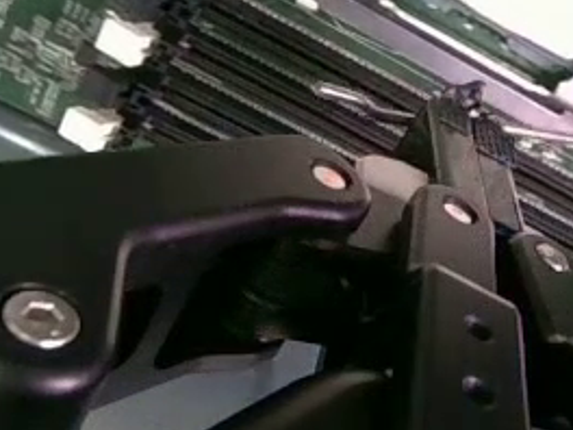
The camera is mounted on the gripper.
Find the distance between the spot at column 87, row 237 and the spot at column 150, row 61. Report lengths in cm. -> Approximately 9.0 cm
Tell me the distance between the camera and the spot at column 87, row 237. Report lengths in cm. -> Approximately 8.6 cm
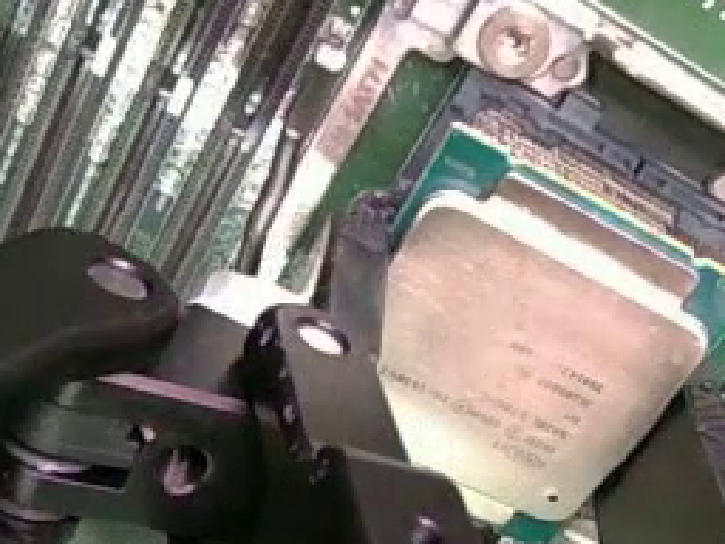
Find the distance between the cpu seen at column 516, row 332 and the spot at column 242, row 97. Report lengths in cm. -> Approximately 4.6 cm
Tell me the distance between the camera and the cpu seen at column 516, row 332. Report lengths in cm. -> Approximately 14.6 cm
